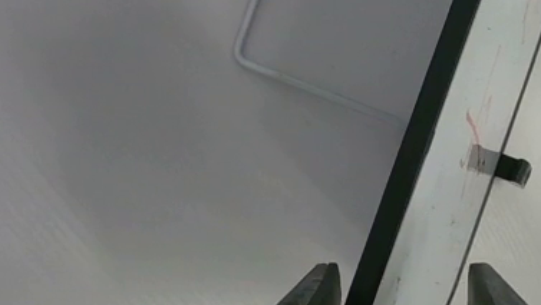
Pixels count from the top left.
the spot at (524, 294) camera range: 34.5 cm
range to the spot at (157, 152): 30.6 cm
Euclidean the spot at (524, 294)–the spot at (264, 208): 16.5 cm
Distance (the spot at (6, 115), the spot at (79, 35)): 4.6 cm
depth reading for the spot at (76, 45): 30.1 cm
